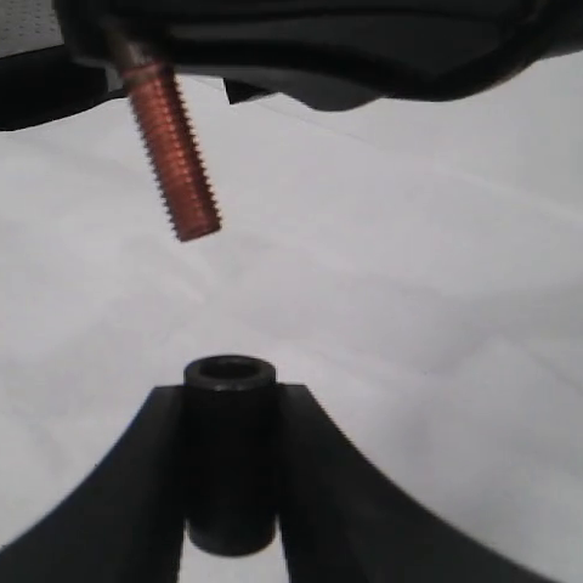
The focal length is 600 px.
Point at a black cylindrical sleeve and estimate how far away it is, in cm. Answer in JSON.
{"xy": [228, 458], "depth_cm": 10.7}
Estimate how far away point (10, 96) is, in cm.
66.8
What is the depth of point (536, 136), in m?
0.590
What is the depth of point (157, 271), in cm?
44.0
